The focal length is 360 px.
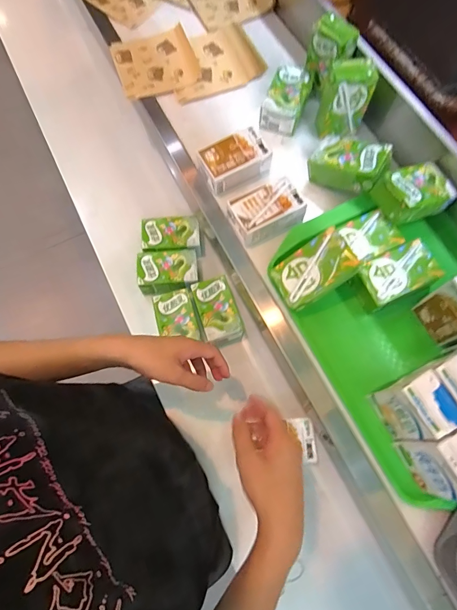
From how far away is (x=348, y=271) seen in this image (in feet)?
1.552

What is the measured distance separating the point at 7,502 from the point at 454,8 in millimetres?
1991

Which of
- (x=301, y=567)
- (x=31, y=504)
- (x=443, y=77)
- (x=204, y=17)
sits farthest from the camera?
(x=443, y=77)

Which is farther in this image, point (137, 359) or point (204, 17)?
point (204, 17)

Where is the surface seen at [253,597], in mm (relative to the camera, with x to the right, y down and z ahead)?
(22, 263, 315)

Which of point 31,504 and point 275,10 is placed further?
point 275,10

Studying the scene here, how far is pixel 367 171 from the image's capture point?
54.5cm

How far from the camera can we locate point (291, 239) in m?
0.557

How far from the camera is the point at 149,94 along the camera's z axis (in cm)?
68.4

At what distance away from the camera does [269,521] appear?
1.117ft

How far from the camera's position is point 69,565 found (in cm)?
20.5

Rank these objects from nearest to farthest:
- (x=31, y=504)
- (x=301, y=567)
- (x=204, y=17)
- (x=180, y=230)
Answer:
(x=31, y=504) → (x=301, y=567) → (x=180, y=230) → (x=204, y=17)

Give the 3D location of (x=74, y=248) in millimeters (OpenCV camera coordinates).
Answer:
(-700, -253, 1631)

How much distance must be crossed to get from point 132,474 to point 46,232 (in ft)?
5.180

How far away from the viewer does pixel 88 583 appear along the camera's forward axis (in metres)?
0.205

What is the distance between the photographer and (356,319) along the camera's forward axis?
0.539 m

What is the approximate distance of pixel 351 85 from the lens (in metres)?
0.563

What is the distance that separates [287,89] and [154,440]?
0.598 m

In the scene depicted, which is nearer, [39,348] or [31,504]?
[31,504]

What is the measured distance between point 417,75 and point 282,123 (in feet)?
4.734

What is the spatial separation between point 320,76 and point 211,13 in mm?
301

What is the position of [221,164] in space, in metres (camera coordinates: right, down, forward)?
(-0.012, -0.221, 0.580)

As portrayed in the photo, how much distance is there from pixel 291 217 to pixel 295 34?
520 mm
